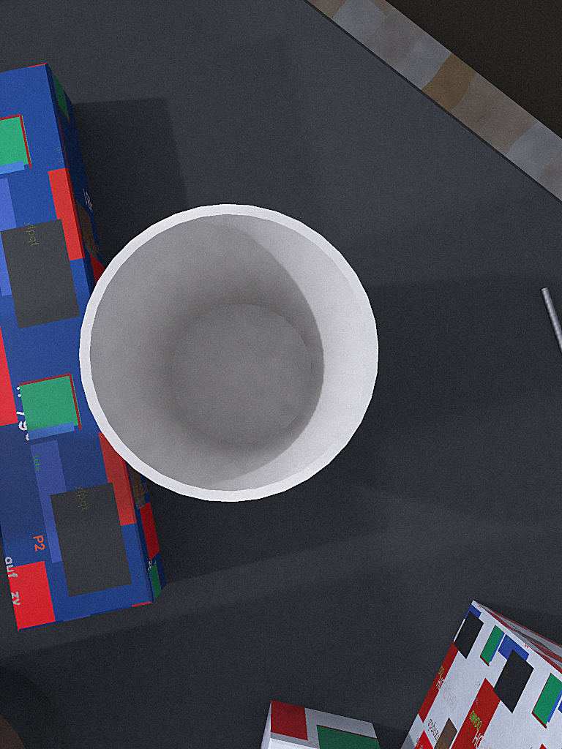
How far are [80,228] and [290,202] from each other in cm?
8.5

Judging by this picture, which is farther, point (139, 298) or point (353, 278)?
point (139, 298)

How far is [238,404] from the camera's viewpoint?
13.32 inches

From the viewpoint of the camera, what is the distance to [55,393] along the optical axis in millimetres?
303

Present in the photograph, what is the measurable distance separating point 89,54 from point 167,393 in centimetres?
14.2

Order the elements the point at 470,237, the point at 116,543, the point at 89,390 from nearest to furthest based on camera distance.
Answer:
the point at 89,390 < the point at 116,543 < the point at 470,237

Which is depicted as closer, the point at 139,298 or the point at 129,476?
the point at 139,298

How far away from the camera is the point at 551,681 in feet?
0.773

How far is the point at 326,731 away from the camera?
1.022 ft

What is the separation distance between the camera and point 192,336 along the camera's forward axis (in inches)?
13.39

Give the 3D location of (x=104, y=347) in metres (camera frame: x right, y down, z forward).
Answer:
(-0.053, -0.008, 0.263)

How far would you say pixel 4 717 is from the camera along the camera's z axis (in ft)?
0.971

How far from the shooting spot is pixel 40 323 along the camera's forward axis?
305mm

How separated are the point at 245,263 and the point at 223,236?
1.00 inches

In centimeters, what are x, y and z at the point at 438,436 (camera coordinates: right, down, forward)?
(6.1, 2.4, 34.2)

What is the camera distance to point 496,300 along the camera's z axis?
0.346 metres

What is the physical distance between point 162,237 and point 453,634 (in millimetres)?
190
